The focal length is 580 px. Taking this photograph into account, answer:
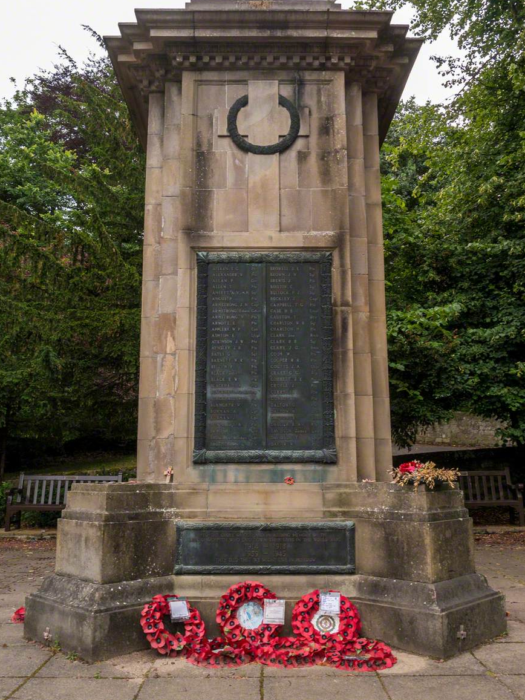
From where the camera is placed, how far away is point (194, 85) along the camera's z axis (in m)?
7.68

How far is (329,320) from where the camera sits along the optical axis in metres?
7.10

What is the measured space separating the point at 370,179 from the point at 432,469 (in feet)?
13.2

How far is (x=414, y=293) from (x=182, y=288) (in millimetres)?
11647

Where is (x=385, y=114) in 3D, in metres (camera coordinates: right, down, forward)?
(1.93, -3.70, 9.14)

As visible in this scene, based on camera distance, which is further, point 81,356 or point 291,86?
point 81,356

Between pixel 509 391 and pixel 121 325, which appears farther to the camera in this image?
pixel 509 391

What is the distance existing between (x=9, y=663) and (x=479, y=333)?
13.6 m

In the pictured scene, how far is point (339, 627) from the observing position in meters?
5.91

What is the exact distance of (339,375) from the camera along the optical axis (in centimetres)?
702

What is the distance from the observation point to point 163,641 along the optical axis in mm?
5693

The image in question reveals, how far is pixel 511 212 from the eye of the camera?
16444 millimetres

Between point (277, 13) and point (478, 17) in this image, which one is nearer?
point (277, 13)

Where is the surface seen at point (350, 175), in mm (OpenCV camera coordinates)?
(1177, -2329, 7789)

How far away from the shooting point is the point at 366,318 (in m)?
7.39

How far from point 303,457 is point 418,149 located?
16.5 meters

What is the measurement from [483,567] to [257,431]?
5.94 m

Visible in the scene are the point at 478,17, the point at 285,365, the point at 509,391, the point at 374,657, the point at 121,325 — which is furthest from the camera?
the point at 478,17

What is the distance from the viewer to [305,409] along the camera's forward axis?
6.91 m

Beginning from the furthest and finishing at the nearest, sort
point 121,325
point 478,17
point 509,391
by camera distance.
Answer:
point 478,17 > point 509,391 > point 121,325

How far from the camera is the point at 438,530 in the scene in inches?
240

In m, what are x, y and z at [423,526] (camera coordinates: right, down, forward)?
(1.65, 1.82, 6.03)

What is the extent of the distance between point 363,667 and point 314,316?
12.3 ft
